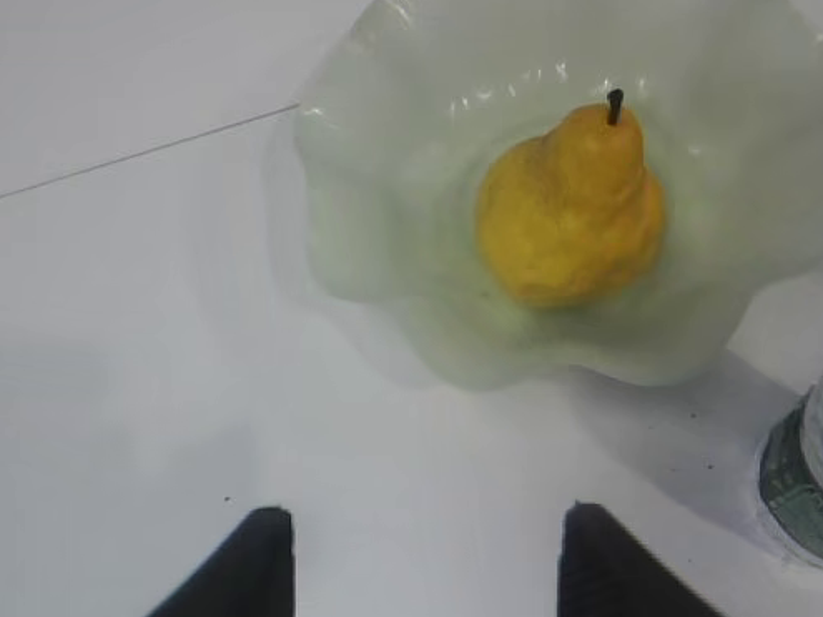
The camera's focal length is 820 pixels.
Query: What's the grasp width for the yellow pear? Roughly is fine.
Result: 3 inches
